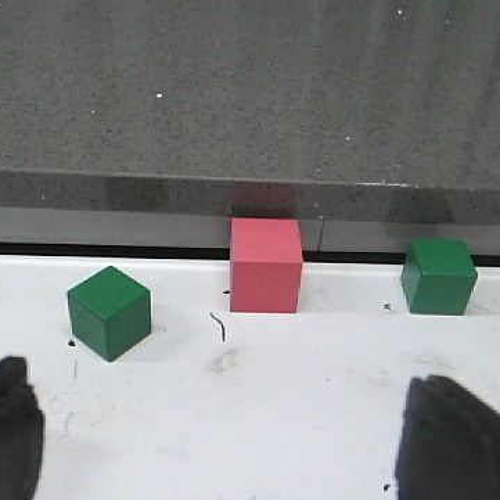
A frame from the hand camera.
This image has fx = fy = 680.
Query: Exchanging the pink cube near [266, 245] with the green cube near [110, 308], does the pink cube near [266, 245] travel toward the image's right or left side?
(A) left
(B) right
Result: A
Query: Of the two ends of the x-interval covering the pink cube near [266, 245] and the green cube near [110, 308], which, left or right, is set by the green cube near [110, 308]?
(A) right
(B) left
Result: B
